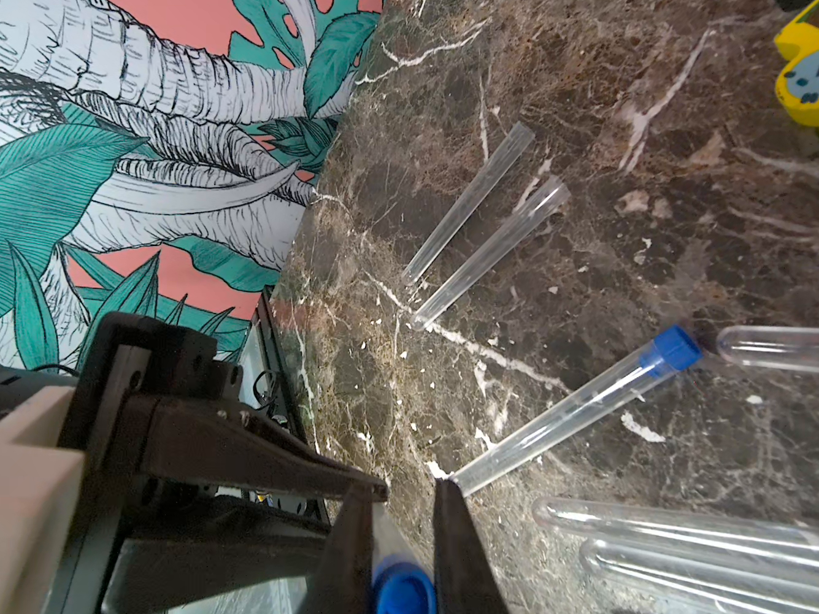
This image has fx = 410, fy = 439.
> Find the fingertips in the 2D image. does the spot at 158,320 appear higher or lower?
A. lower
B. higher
B
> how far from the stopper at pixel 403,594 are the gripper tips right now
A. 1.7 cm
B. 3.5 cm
A
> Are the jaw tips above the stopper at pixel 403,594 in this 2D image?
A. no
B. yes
B
